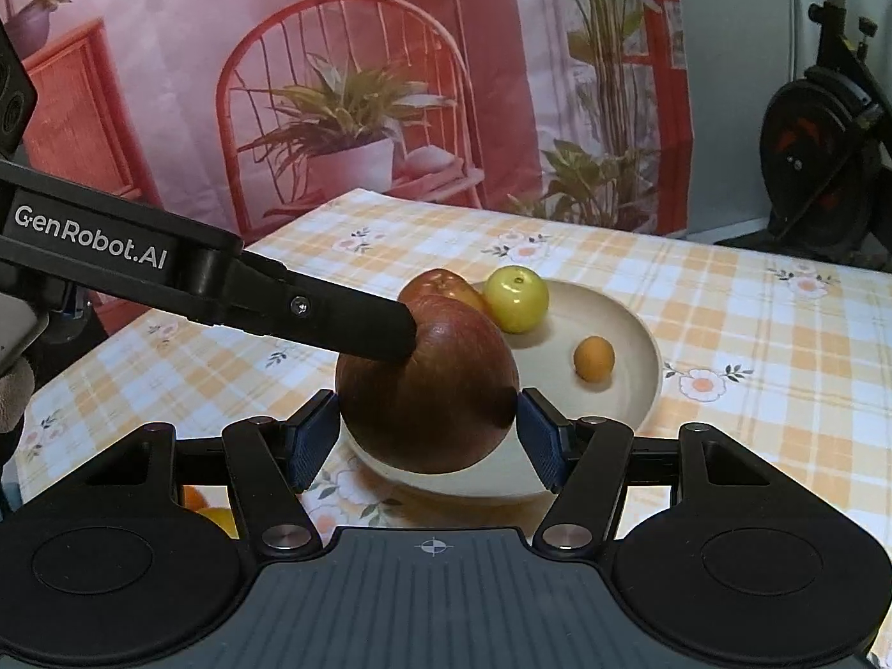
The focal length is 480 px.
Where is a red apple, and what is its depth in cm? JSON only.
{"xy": [437, 411], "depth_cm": 12.9}
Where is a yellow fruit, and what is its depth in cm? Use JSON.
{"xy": [593, 356], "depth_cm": 27.2}
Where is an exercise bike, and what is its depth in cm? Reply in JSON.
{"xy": [813, 133], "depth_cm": 88.0}
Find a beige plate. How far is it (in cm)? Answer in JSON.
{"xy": [579, 312], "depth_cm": 32.7}
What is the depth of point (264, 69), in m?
0.637
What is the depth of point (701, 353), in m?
0.280
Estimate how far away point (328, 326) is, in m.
0.121
